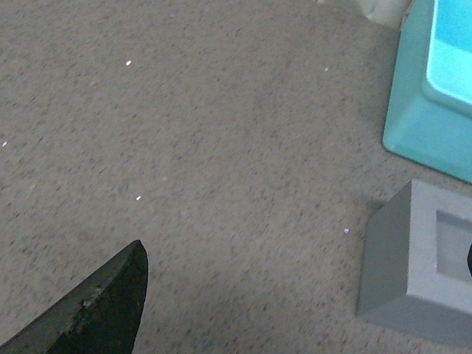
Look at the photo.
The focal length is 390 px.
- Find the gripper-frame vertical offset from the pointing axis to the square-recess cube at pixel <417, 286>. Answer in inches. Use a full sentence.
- The gripper's vertical error to the square-recess cube at pixel <417, 286>, expressed in its own frame, is 4.6 in down.
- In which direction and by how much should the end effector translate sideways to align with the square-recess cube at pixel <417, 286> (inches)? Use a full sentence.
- Compared with the fingertips, the square-recess cube at pixel <417, 286> sits off to the side by 3.4 in right.
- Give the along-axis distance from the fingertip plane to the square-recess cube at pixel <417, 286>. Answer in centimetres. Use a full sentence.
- The forward offset of the square-recess cube at pixel <417, 286> from the gripper's fingertips along the gripper's pointing direction is 10.2 cm.
